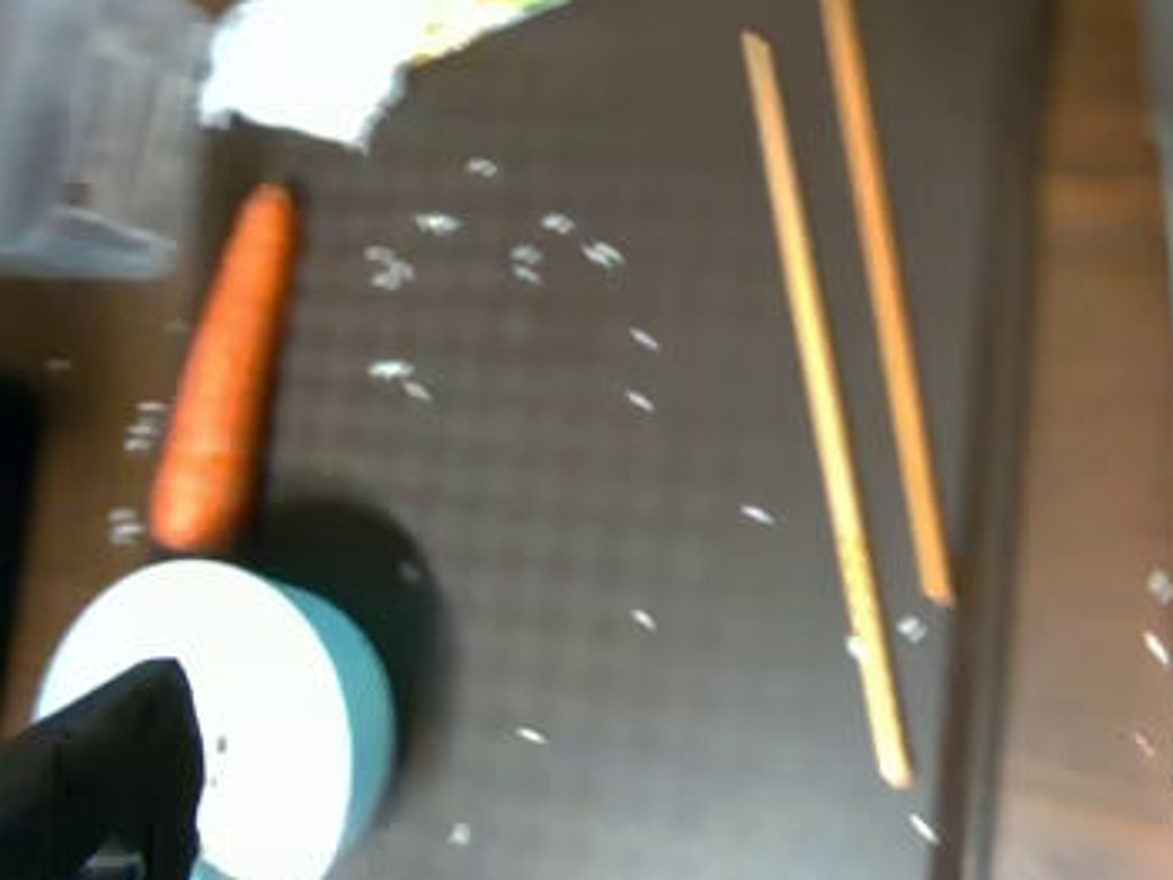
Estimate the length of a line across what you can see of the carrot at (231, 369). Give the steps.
True size ~ 2.9 cm
Endpoints: (188, 361), (273, 378)
Apparent size = sqrt((273 - 188)**2 + (378 - 361)**2) = 87 px
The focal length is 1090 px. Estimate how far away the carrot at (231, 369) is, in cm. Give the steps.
Depth = focal length * true size / apparent size = 1090 * 2.9 / 87 = 36.3 cm
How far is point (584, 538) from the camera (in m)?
0.357
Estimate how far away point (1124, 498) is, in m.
0.315
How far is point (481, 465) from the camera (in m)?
0.372
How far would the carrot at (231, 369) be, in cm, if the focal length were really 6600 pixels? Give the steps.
Depth = focal length * true size / apparent size = 6600 * 2.9 / 87 = 220.0 cm
